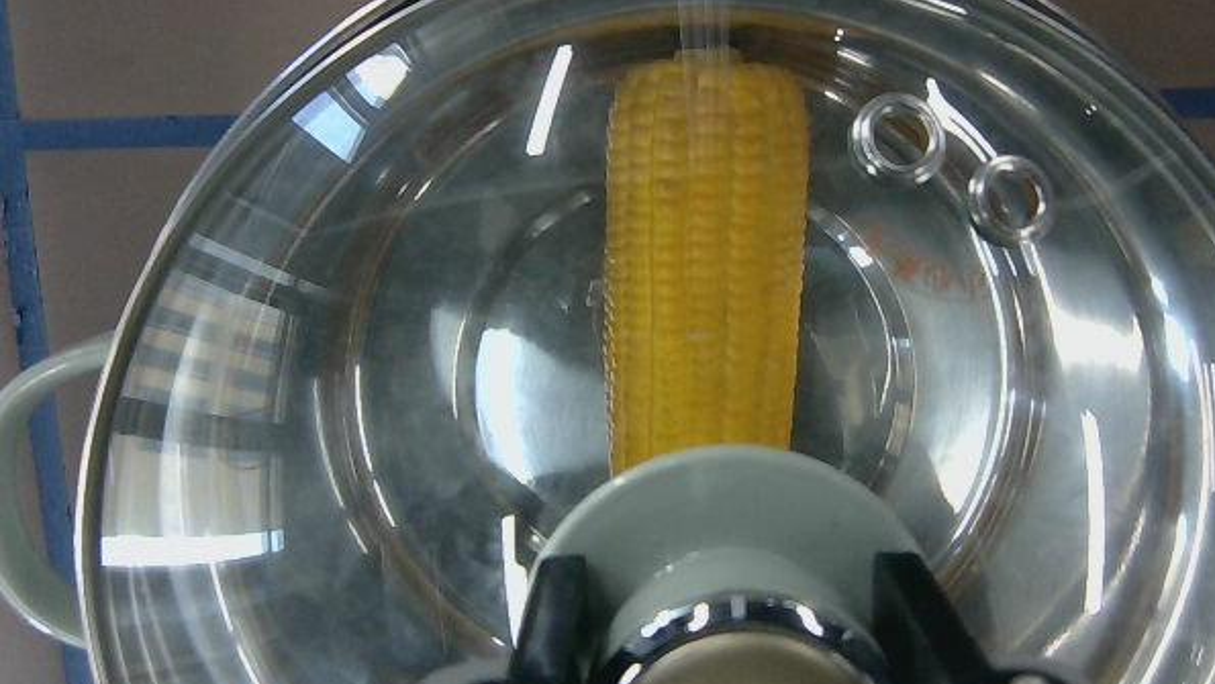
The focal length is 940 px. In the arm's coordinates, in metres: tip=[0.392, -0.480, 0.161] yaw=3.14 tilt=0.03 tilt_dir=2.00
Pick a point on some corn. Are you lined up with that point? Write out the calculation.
Corn: at (705, 125)
Spot straight below the gripper: (729, 605)
Offset right in the picture ≈ 0.001 m
Offset up in the picture ≈ 0.082 m
Picture right, in the arm's axes = (cos(yaw), sin(yaw)) = (cos(3.14), sin(3.14)) = (-1.000, 0.002)
Picture up, in the arm's axes = (-sin(yaw), cos(yaw)) = (-0.002, -1.000)
Move = offset right × picture right + offset up × picture up = 0.001 × (-1.000, 0.002) + 0.082 × (-0.002, -1.000) = (-0.001, -0.082) m
Target = tip + move = (0.392, -0.480) + (-0.001, -0.082) = (0.391, -0.562) m
Length of the move = √((-0.001)² + (-0.082)²) = 0.082 m
Lined up (within 0.02 m)? 0.082 ≥ 0.02, so no
